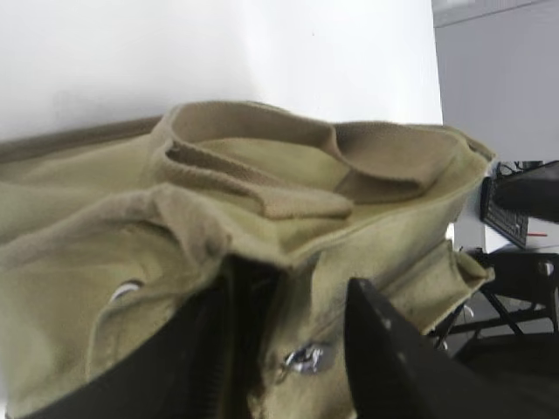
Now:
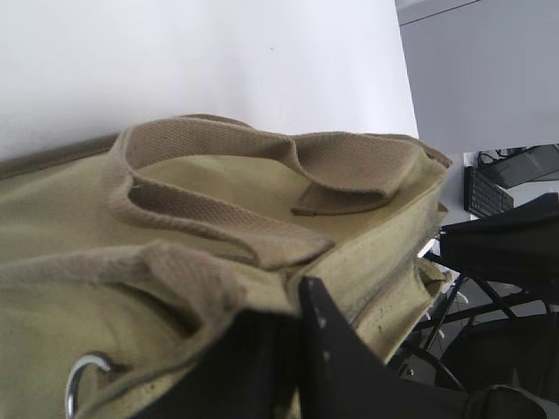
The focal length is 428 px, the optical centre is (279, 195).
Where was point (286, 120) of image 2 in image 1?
[323, 115]
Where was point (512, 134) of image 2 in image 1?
[535, 147]
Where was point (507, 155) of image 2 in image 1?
[525, 168]
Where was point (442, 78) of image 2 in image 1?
[469, 86]
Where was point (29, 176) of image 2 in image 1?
[96, 148]
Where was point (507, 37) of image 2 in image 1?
[538, 50]
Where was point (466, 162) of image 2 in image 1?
[485, 173]
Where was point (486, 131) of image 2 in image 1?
[510, 142]
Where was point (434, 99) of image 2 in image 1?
[459, 107]
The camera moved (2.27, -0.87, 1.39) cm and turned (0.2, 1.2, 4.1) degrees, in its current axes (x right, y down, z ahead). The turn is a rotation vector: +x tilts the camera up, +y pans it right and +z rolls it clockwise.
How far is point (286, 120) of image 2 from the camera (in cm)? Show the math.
Same point in image 1: (323, 115)
Lens distortion: small
Corrected for the turn = (323, 115) rotated by (-0.2, -1.2, -4.1) degrees = (308, 114)
Disparity in x = 308 - 286 = 22 px
Pixels from centre = 308 - 279 = 29 px
Depth = (focal length * move right - pixels from centre * move ahead) / disparity = (428 * 2.27 - 29 * 1.39) / 22 = (971.56 - 40.31) / 22 = 931.25 / 22 = 42.3 cm
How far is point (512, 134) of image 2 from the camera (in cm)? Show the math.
Same point in image 1: (535, 147)
Lens distortion: small
Corrected for the turn = (535, 147) rotated by (-0.2, -1.2, -4.1) degrees = (519, 131)
Disparity in x = 519 - 512 = 7 px, too small to triangulate
Depth ~ 99.6 cm
